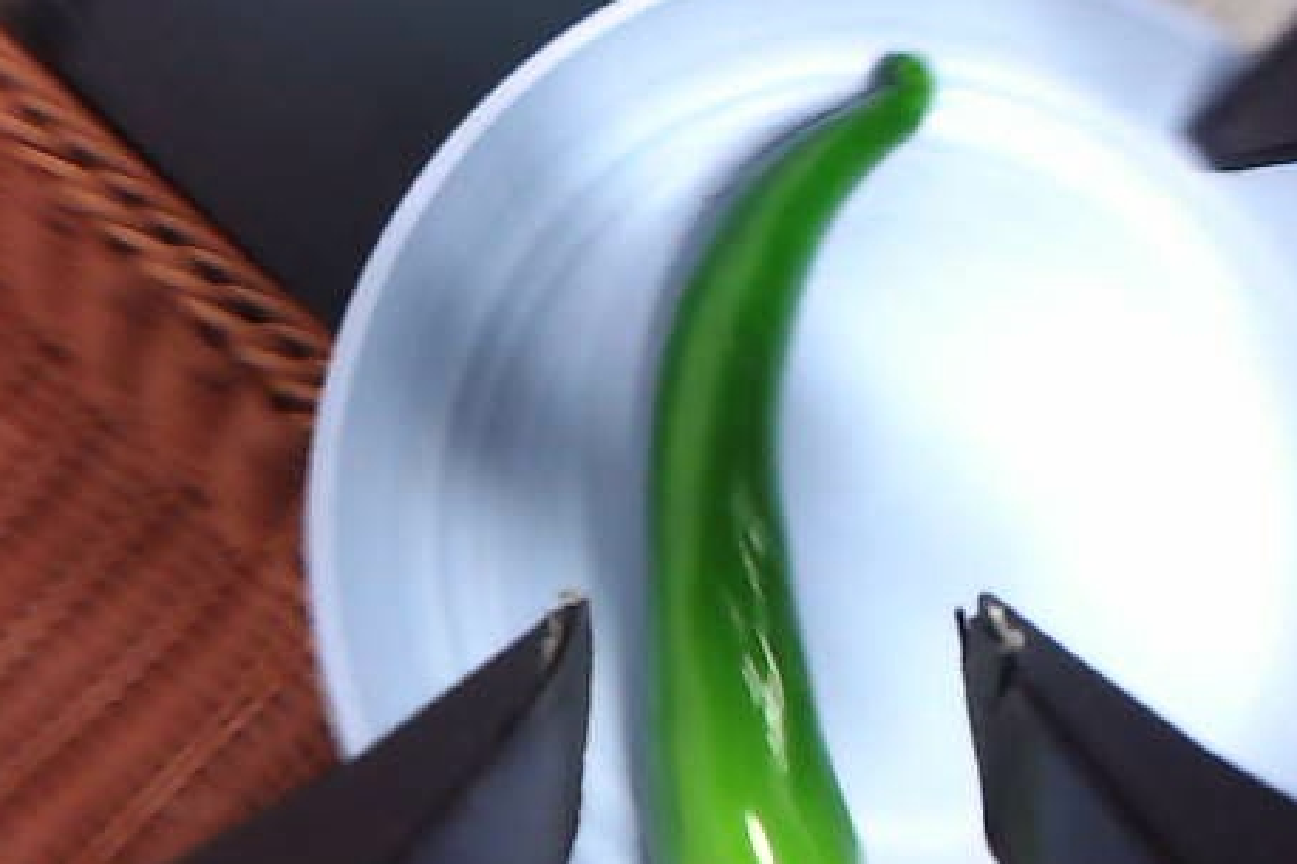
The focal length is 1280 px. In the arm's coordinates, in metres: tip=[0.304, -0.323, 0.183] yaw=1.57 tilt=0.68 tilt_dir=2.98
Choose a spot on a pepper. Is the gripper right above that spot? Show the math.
Pepper: at (749, 607)
Going straight down, the gripper lands at: (721, 698)
Error right in the picture: about 0.004 m
Error up in the picture: about 0.015 m
Picture right, in the arm's axes = (cos(yaw), sin(yaw)) = (cos(1.57), sin(1.57)) = (0.001, 1.000)
Picture up, in the arm's axes = (-sin(yaw), cos(yaw)) = (-1.000, 0.001)
Move = error right * picture right + error up * picture up = 0.004 * (0.001, 1.000) + 0.015 * (-1.000, 0.001) = (-0.015, 0.004) m
Target = tip + move = (0.304, -0.323) + (-0.015, 0.004) = (0.289, -0.319) m
Distance to move = sqrt((-0.015)^2 + 0.004^2) = 0.016 m
Lined up (within 0.02 m)? 0.016 < 0.02, so yes
